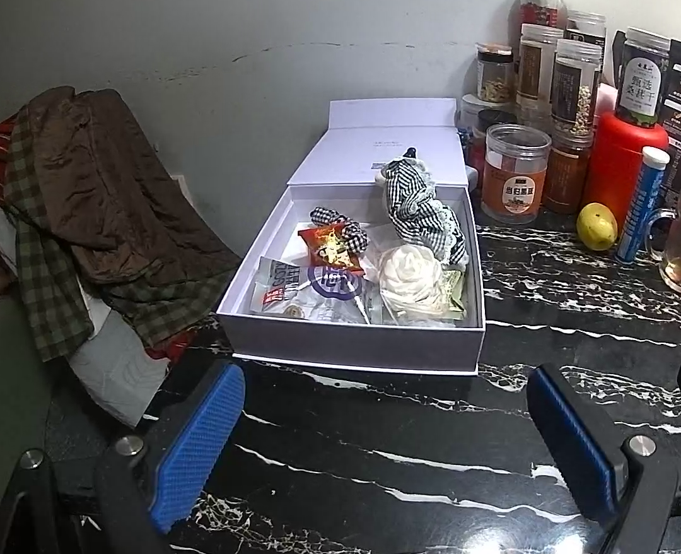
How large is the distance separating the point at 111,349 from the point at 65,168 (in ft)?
1.209

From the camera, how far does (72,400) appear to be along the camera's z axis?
0.857 metres

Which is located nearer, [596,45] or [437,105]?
[596,45]

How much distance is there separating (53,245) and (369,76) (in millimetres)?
670

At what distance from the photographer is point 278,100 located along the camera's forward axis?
2.315 feet

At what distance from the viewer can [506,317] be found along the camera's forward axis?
0.353 metres

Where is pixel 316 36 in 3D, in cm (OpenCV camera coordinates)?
(-5.4, -42.7, 59.8)

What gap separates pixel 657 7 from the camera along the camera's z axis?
0.338 m

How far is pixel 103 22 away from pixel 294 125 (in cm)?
60.5

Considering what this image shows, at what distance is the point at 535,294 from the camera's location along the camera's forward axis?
0.369 meters

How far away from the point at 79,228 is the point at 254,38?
497 millimetres

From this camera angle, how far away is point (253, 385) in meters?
0.331

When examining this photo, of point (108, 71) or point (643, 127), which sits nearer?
point (643, 127)

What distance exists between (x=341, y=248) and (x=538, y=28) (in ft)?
1.274

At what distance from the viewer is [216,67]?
0.693 metres

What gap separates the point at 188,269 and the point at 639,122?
0.905 metres

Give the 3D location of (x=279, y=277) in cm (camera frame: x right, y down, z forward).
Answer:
(-5.7, 0.1, 35.5)

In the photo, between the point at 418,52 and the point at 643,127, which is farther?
the point at 418,52

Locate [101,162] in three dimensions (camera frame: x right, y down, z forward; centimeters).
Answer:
(-51.7, -23.3, 68.8)

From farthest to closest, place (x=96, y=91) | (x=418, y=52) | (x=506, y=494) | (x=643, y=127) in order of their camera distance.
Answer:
(x=96, y=91) > (x=418, y=52) > (x=643, y=127) > (x=506, y=494)

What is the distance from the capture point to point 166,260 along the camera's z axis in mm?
833

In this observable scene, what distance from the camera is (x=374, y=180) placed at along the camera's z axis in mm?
457

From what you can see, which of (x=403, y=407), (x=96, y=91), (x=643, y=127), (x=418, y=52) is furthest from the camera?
(x=96, y=91)
